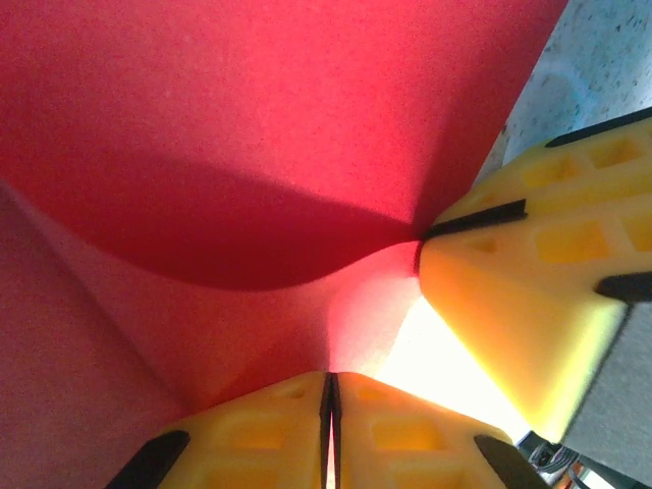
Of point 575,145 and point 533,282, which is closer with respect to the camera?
point 533,282

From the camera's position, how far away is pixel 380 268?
0.283 ft

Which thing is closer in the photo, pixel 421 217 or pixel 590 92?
pixel 421 217

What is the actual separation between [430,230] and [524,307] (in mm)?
29

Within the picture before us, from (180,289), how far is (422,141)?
5.1 centimetres

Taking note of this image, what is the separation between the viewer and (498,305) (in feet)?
0.23

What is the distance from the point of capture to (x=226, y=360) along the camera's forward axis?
70 mm

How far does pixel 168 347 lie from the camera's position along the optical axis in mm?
61

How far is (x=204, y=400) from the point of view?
0.07m

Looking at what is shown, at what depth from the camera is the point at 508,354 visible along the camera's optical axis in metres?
0.07

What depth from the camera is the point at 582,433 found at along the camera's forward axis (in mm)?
70

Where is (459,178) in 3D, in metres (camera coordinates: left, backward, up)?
(-0.030, -0.089, 0.015)

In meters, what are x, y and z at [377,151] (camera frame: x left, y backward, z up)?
(-0.009, -0.070, 0.016)

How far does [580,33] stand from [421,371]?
0.329ft

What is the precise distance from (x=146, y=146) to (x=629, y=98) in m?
0.15

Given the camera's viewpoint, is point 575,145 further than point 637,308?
Yes

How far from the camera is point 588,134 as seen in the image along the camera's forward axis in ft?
0.29

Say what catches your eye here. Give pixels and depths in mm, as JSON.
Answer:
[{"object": "red sheet", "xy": [255, 122], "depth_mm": 53}]
